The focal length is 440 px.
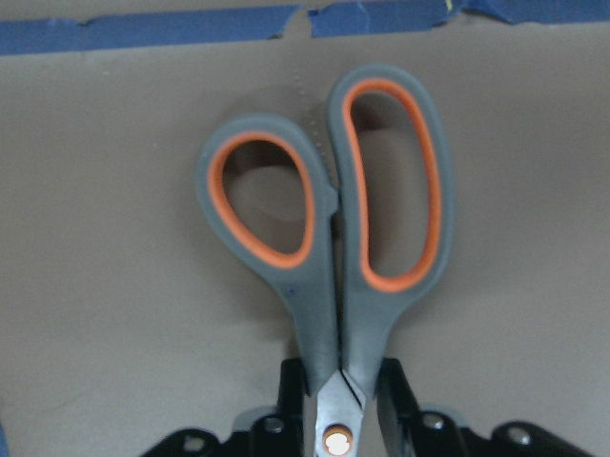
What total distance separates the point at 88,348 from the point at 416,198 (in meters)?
0.122

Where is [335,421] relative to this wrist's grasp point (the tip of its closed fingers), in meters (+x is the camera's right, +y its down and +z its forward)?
(-0.003, 0.006, -0.015)

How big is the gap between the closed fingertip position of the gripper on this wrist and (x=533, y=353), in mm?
73

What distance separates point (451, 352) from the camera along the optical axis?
16.1 centimetres

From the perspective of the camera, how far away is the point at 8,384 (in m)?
0.148

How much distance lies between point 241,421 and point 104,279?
6.7 cm

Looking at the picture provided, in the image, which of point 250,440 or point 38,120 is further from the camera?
point 38,120

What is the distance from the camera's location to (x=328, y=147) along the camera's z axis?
0.147 meters

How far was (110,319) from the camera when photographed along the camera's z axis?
0.486 feet

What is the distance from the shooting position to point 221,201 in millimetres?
140

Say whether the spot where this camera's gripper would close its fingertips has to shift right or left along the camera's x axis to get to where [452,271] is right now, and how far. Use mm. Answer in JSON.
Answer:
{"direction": "right", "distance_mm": 40}

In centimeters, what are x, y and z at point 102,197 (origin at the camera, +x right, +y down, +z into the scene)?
(-6.6, -1.0, 14.3)

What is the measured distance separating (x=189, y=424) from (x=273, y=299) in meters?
0.054

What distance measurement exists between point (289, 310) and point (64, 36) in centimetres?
11.0

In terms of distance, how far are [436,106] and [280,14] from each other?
5.8 cm

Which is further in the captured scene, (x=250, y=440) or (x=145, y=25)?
(x=145, y=25)

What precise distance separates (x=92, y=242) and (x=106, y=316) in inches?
1.00

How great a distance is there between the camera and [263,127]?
0.137 meters

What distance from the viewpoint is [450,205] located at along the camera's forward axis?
0.482 ft

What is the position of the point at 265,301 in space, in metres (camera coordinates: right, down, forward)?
(-0.014, 0.025, 0.152)

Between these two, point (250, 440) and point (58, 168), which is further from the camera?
point (58, 168)

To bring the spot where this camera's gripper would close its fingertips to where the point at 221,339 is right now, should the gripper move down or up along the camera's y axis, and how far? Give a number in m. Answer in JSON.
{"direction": "up", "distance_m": 0.019}

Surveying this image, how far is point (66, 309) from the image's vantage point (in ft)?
0.481

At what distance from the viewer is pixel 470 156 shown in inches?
5.97

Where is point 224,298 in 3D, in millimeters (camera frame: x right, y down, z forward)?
(-28, 24, 151)
